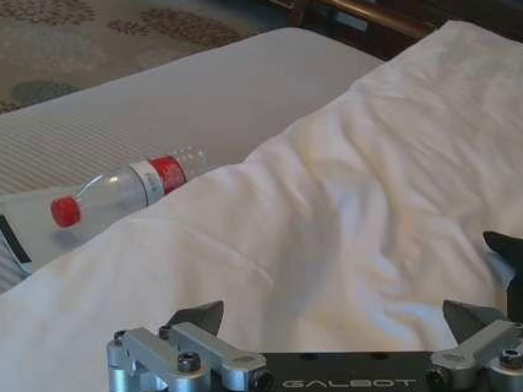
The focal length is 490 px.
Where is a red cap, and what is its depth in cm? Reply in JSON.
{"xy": [65, 208], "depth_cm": 51.1}
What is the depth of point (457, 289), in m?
0.372
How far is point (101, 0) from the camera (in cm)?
252.8
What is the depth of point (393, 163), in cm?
51.5
